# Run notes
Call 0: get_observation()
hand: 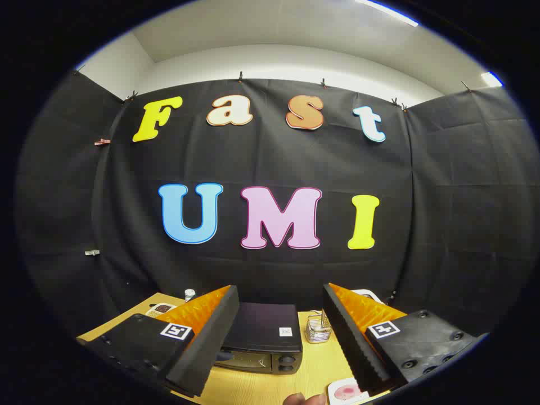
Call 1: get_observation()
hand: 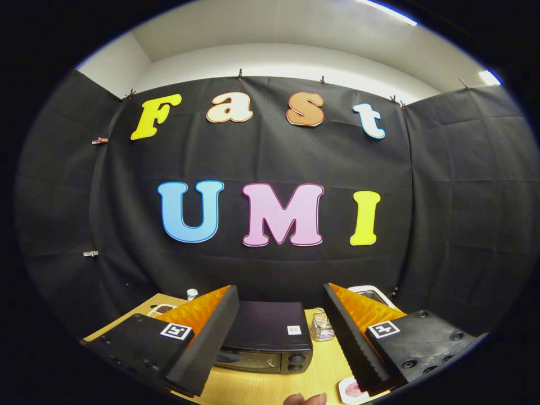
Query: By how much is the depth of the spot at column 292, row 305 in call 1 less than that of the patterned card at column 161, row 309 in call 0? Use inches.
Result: 6.1 inches
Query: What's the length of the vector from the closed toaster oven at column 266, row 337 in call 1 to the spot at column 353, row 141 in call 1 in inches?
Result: 40.1 inches
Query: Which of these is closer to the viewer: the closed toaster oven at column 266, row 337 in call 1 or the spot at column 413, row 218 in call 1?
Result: The closed toaster oven at column 266, row 337 in call 1
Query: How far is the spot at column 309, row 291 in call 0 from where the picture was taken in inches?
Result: 31.8 inches
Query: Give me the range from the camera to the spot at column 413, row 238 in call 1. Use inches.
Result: 33.0 inches
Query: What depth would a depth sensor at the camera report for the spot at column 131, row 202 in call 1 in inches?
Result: 30.6 inches
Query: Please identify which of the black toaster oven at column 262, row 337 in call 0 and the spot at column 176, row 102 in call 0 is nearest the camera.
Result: The black toaster oven at column 262, row 337 in call 0
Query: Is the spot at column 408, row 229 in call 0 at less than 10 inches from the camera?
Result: No
